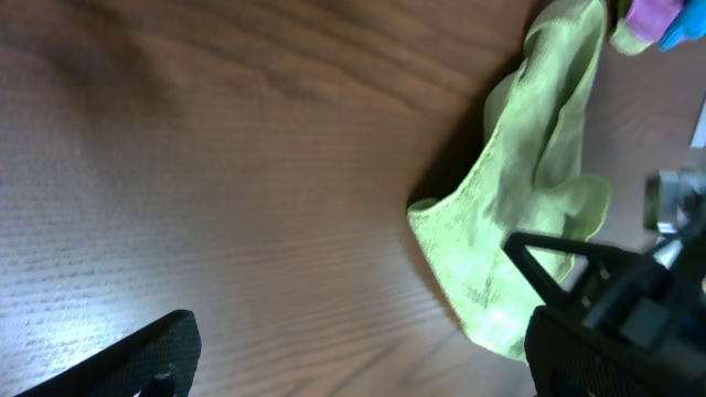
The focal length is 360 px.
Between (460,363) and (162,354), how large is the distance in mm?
343

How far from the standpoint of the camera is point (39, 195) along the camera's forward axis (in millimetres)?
134

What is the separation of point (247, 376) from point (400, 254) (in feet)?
0.42

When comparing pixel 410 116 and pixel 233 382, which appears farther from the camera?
pixel 410 116

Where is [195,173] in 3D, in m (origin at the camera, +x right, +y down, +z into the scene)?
(-0.074, -0.012, 0.165)

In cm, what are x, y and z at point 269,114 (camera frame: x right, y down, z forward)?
(-4.3, -4.2, 17.9)

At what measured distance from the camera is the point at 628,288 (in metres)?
0.21

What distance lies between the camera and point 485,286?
1.034ft

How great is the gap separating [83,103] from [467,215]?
0.790 feet

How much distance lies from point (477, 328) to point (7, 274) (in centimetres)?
32.7

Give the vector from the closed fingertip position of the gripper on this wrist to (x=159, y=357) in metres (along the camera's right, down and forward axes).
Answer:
(-0.044, 0.002, -0.015)

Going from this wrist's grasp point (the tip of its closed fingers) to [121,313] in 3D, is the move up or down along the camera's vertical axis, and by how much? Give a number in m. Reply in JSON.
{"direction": "down", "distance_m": 0.018}

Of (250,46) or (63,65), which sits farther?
(250,46)

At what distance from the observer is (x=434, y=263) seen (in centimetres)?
27.5

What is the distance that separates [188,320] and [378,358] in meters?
0.22

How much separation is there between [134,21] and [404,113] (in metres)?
0.15

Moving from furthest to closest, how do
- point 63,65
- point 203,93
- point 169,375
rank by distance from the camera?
point 203,93
point 63,65
point 169,375

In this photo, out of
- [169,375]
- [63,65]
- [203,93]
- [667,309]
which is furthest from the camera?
[667,309]

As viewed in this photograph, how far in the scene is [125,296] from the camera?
16.0 centimetres

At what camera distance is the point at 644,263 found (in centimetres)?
20.7

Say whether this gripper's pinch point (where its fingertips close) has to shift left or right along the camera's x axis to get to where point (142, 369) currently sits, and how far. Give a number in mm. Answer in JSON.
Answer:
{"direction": "left", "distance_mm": 44}

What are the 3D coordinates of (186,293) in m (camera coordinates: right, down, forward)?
(-0.084, 0.047, 0.177)

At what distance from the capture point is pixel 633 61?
42.6cm

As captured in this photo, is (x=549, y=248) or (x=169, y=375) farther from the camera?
(x=549, y=248)

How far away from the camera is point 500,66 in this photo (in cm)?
27.8

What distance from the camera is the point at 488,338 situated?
344mm

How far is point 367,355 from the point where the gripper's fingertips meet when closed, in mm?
196
